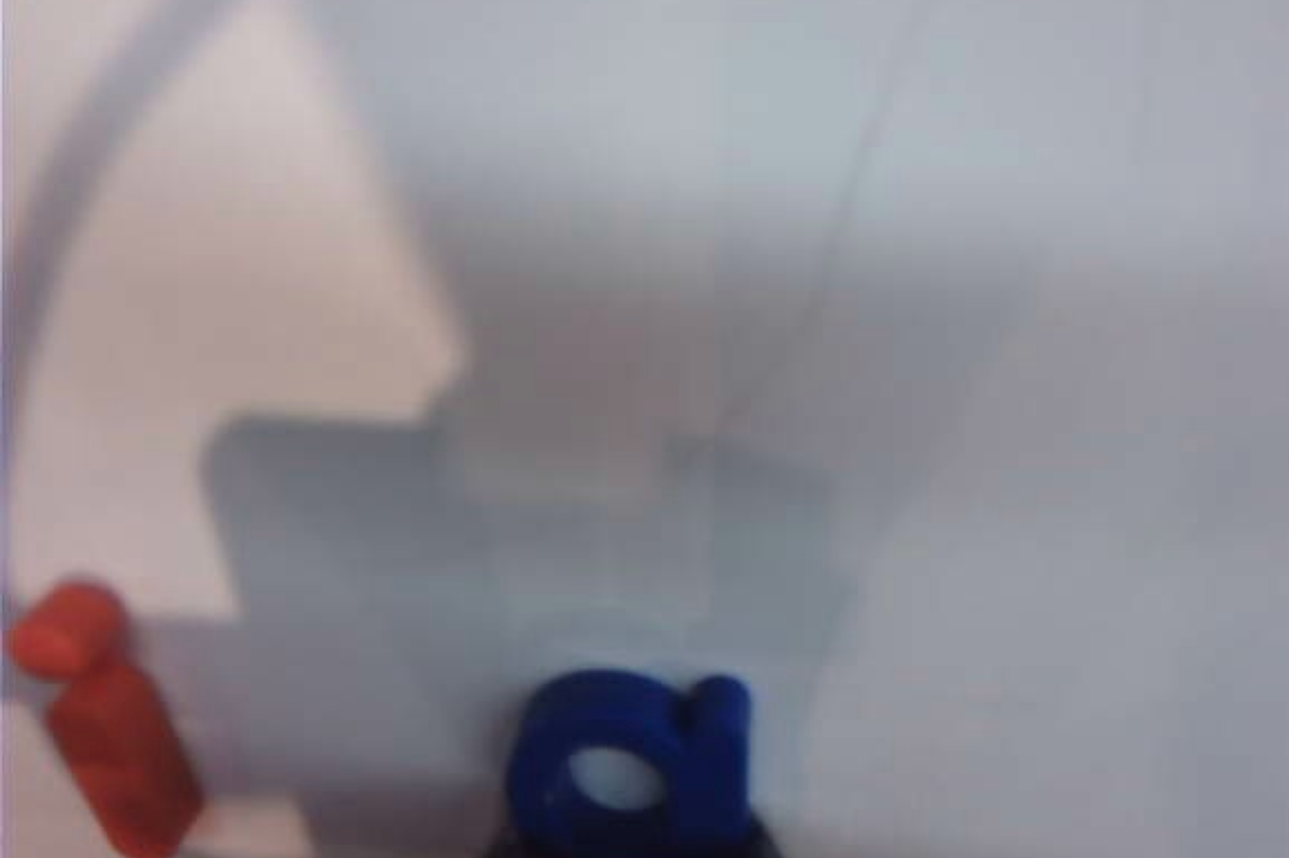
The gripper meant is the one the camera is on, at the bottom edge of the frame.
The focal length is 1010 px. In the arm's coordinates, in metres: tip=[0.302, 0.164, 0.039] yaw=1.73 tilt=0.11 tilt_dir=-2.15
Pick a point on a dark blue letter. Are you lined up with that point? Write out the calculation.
Dark blue letter: at (631, 798)
Spot straight below the gripper: (632, 843)
Gap right in the image ~ -0.001 m
Gap up in the image ~ 0.001 m
Image right, in the arm's axes = (cos(yaw), sin(yaw)) = (cos(1.73), sin(1.73)) = (-0.159, 0.987)
Image up, in the arm's axes = (-sin(yaw), cos(yaw)) = (-0.987, -0.159)
Move = gap right * image right + gap up * image up = -0.001 * (-0.159, 0.987) + 0.001 * (-0.987, -0.159) = (-0.001, -0.001) m
Goal = tip + move = (0.302, 0.164) + (-0.001, -0.001) = (0.301, 0.163) m
Length of the move = sqrt((-0.001)**2 + (-0.001)**2) = 0.001 m
Lined up (within 0.02 m)? 0.001 < 0.02, so yes
